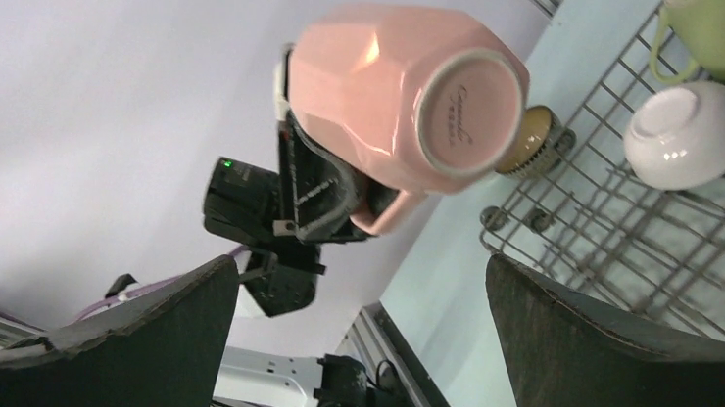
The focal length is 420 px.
Q: If this image is rotated 90 degrees counterclockwise, would the yellow-green mug end up below or above the gripper?
A: above
Q: To tap the yellow-green mug on the edge nearest to the gripper, which edge should the gripper aim for, left or right as seen by the camera?
A: left
